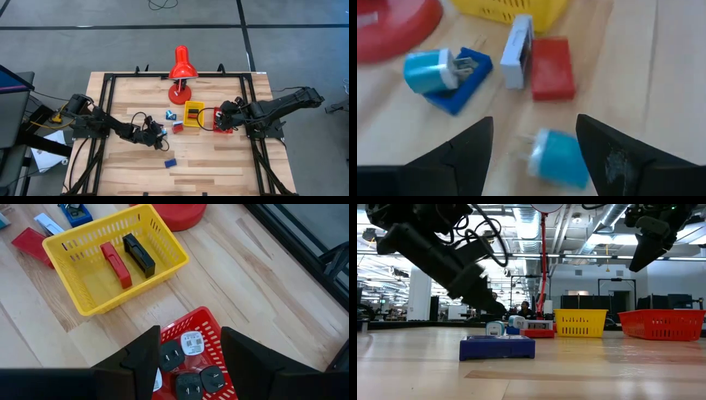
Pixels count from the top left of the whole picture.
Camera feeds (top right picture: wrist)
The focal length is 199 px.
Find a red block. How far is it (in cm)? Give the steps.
Location: (551, 68)
Opposite edges: (532, 69), (571, 68)
Size in pixels = sqrt((571 - 532)^2 + (69 - 68)^2) = 39 px
True size ≈ 3.4 cm
Depth = focal length * true size / size in pixels = 199 * 3.4 / 39 = 17.3 cm
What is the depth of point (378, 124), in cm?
18.0
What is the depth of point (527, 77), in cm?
19.1
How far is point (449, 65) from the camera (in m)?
0.162
